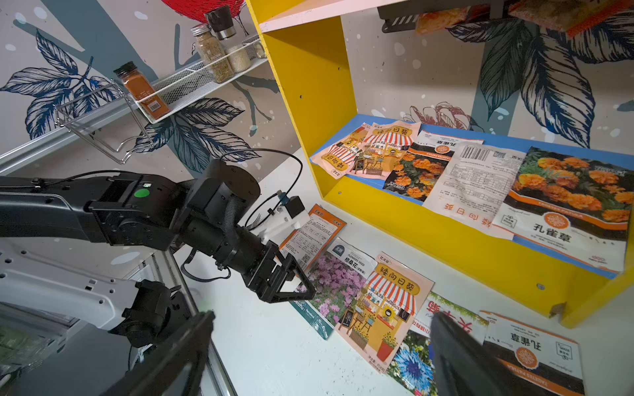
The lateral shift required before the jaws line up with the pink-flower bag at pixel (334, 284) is 3.0 centimeters right.
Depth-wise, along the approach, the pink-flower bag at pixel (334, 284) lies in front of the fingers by 27.1 centimeters.
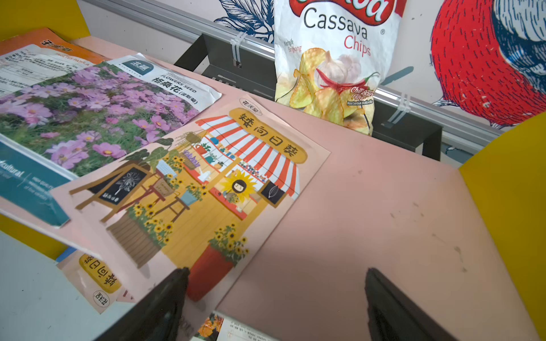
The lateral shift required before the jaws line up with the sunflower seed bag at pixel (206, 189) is 4.9 centimeters left.
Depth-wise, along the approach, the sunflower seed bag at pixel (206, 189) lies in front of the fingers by 5.3 centimeters.
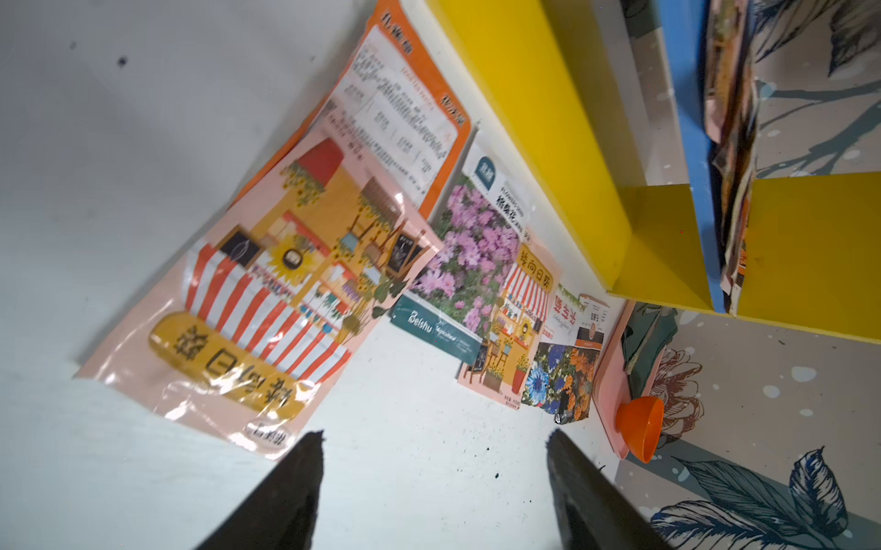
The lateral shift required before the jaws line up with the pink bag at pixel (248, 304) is 10.3 centimeters left.
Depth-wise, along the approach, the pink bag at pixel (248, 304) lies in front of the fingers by 8.1 centimeters.
